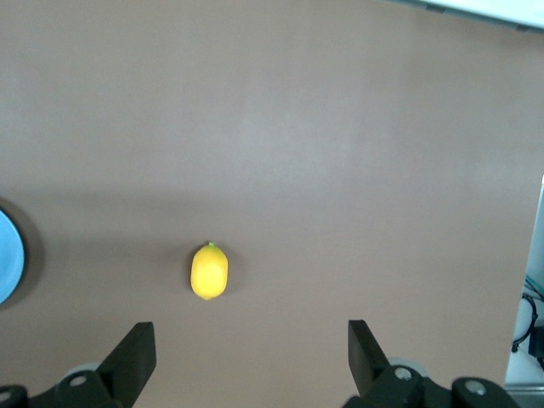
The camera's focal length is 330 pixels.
Query: lateral delta fingertips to the lemon @ (x=210, y=263)
Result: left: 86 millimeters
Query: fingertips to the lemon @ (x=210, y=263), forward component along the gripper's axis only?
Result: approximately 349 millimeters
